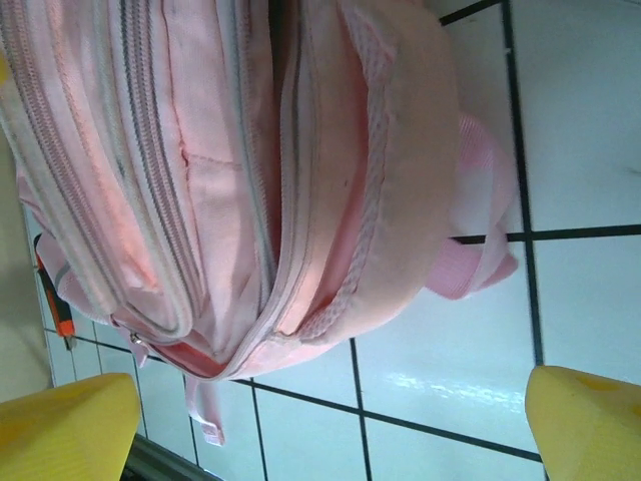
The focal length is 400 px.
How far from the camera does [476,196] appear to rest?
178 millimetres

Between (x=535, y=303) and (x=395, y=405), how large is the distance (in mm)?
97

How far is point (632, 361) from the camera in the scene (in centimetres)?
14.9

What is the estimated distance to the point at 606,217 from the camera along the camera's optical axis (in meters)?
0.148

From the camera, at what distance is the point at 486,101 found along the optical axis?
0.170 metres

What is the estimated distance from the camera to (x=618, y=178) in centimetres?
14.5

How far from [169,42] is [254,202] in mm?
60

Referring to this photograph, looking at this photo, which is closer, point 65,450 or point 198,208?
point 65,450

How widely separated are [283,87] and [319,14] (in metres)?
0.025

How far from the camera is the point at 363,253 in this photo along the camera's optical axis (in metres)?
0.126

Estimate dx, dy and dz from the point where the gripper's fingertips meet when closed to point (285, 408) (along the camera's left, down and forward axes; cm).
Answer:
(2.6, 8.2, 18.7)

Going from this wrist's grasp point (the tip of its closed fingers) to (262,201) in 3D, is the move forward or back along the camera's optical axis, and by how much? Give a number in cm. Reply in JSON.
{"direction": "forward", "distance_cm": 5.2}

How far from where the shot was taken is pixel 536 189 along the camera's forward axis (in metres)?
0.163

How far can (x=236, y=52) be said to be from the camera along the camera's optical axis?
0.126 metres

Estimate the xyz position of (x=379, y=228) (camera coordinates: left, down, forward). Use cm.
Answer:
(-1.8, -0.5, 12.2)

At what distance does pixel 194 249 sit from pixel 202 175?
3.4cm

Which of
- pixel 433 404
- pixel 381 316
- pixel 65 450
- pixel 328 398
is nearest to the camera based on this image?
pixel 65 450

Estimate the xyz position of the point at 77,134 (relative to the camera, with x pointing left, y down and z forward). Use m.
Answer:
(0.100, -0.045, 0.161)

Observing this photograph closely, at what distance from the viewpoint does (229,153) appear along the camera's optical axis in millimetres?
143

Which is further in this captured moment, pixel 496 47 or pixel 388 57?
pixel 496 47

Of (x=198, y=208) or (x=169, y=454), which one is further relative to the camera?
(x=169, y=454)

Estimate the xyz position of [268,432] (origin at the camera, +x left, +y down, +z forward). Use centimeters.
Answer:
(3.9, 14.1, 29.6)

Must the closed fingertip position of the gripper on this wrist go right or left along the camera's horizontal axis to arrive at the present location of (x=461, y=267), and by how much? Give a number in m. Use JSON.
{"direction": "right", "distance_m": 0.065}

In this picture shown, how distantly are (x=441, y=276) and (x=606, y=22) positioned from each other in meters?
0.117

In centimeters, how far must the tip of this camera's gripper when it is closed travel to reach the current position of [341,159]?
7.6

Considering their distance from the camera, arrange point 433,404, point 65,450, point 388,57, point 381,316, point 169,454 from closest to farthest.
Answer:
point 65,450
point 388,57
point 381,316
point 433,404
point 169,454

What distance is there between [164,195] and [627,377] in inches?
7.59
